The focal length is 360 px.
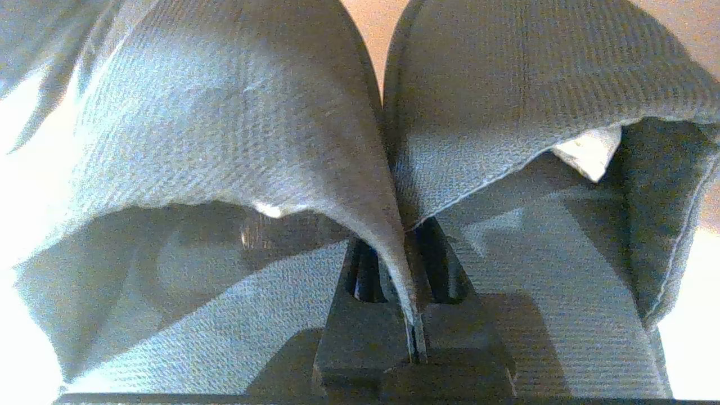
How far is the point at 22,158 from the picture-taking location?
252 millimetres

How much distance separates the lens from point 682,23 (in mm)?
181

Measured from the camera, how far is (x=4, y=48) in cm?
22.8

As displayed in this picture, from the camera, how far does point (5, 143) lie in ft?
0.815

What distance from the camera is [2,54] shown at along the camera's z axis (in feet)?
0.749
